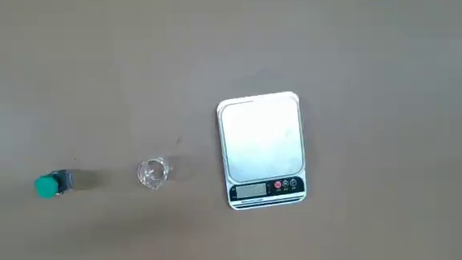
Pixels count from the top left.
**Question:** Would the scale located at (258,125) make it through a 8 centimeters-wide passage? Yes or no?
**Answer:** no

